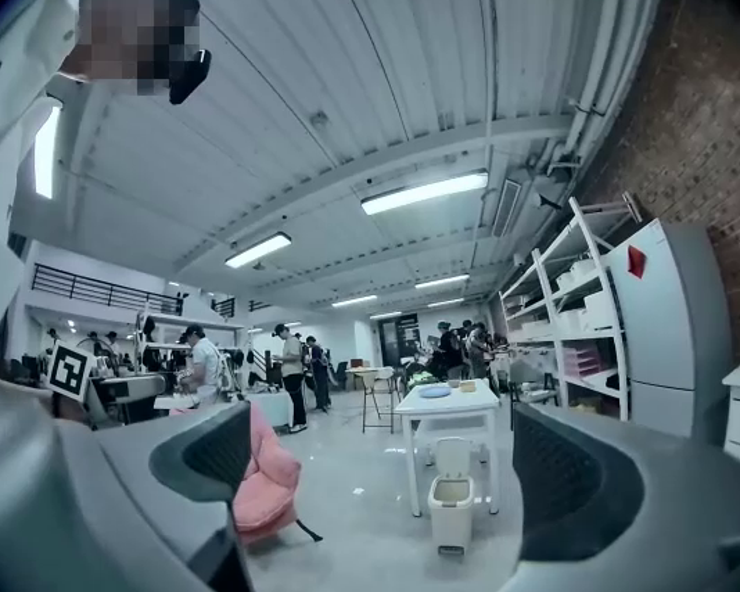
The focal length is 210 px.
1. the depth at pixel (x=306, y=354)?
3.49m.
2. Pixel (x=401, y=460) or pixel (x=358, y=121): which one is nearer the camera?
Pixel (x=358, y=121).
3. Looking at this photo, what's the depth of pixel (x=340, y=484)?
1.46m.
4. Please compare pixel (x=234, y=286) and pixel (x=342, y=161) and say which is nearer to the camera.
Pixel (x=342, y=161).
